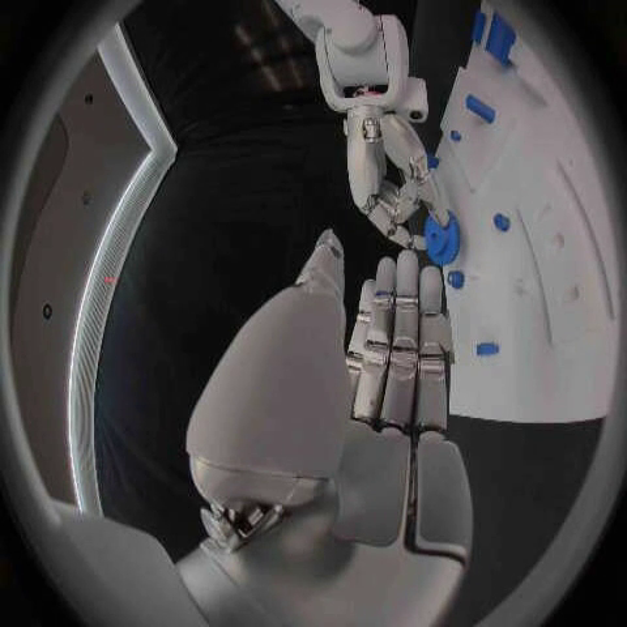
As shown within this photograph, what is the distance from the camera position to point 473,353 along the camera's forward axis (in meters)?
0.17

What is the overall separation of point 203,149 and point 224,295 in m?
1.14

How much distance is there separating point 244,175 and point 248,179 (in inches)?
1.94

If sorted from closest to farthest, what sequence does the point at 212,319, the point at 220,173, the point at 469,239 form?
the point at 469,239 < the point at 212,319 < the point at 220,173

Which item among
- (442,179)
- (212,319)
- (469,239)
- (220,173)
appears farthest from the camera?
(220,173)

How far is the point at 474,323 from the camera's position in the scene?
176 mm

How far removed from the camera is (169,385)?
0.56 m

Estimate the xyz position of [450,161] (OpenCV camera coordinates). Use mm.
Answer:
(231, -211, 213)

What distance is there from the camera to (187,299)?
0.66 meters

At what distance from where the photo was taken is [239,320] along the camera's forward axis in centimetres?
66.0

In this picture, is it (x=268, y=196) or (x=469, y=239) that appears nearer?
(x=469, y=239)

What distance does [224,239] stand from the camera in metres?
0.76

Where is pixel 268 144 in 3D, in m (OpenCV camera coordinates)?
(-0.318, -0.880, 0.936)

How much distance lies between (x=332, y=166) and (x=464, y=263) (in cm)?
88.3

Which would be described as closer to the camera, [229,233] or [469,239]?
[469,239]

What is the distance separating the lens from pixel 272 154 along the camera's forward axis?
2.967ft

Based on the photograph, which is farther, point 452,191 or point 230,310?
point 230,310

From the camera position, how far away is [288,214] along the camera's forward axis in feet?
2.57

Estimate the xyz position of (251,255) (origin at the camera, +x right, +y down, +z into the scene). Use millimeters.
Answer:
(-289, -202, 736)

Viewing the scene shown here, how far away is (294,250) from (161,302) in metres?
0.67

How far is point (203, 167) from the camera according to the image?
36.66 inches

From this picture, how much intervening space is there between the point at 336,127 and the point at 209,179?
88.7 cm

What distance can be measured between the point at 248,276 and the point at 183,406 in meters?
0.52
